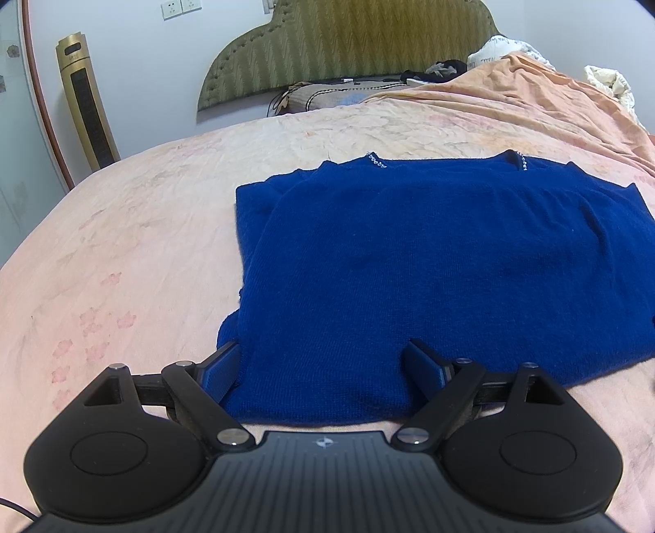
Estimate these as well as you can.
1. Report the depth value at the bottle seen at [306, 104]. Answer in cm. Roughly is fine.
Can't see any bottle
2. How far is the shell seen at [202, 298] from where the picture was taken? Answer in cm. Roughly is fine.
No shell visible
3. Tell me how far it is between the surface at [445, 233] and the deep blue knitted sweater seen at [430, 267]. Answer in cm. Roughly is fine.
3
